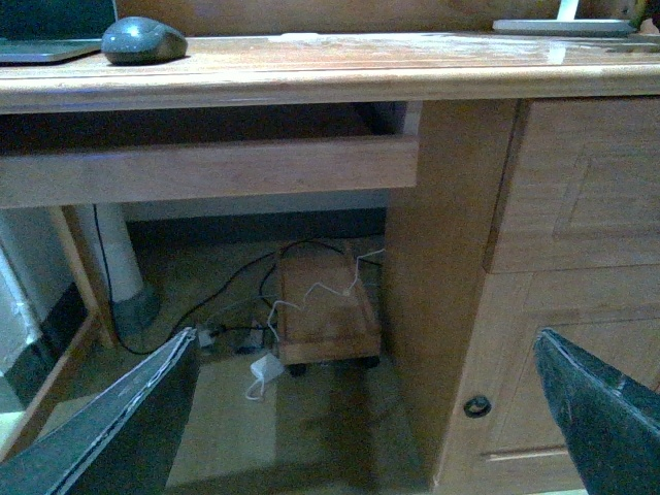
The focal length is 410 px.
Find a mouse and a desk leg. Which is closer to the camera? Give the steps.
Mouse: pixel (136, 40), depth ~ 37.4 cm
Desk leg: pixel (88, 278), depth ~ 100.1 cm
Comparison: 37.4 < 100.1
Answer: mouse
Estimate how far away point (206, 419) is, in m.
0.907
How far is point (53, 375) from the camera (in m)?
0.928
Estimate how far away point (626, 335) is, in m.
0.547
